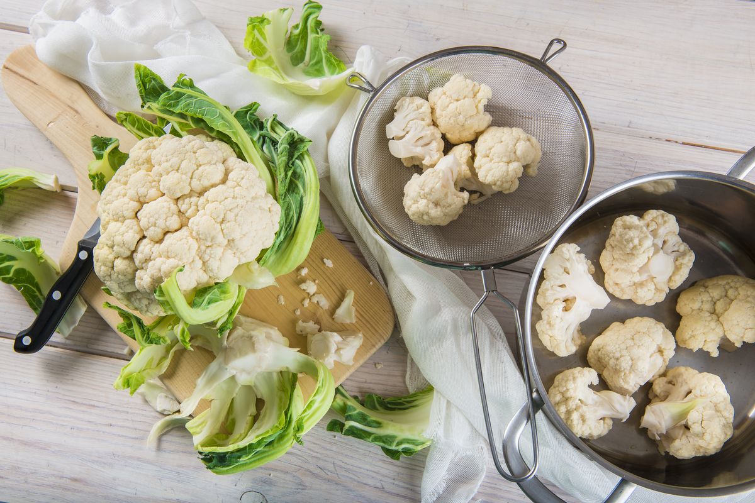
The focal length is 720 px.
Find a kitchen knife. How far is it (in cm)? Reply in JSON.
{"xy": [60, 295], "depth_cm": 57.9}
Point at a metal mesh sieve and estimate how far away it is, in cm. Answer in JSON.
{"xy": [498, 214], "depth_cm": 60.7}
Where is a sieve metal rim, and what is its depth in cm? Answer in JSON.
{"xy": [462, 51], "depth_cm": 59.4}
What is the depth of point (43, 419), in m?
0.610
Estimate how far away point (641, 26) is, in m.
0.613
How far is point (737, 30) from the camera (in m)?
0.611
